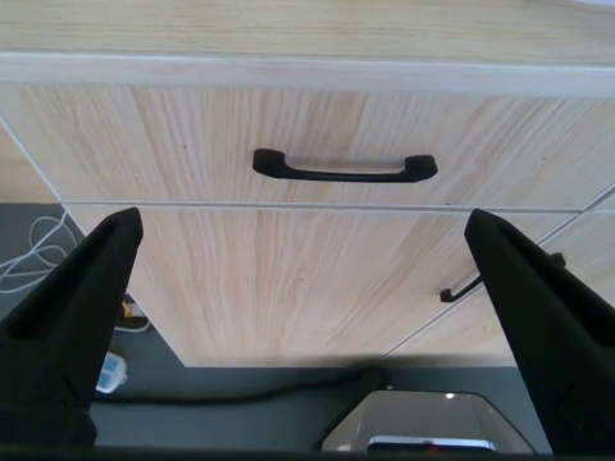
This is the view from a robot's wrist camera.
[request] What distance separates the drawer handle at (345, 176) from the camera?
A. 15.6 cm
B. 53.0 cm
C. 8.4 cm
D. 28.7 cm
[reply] D. 28.7 cm
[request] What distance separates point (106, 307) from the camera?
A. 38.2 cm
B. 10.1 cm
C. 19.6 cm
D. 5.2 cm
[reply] B. 10.1 cm
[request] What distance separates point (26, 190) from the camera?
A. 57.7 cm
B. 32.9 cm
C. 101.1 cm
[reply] C. 101.1 cm
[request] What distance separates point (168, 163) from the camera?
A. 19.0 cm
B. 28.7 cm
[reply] B. 28.7 cm
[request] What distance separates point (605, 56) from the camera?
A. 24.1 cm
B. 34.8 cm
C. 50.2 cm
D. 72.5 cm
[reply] A. 24.1 cm
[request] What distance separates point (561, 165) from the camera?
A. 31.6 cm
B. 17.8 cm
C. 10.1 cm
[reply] A. 31.6 cm
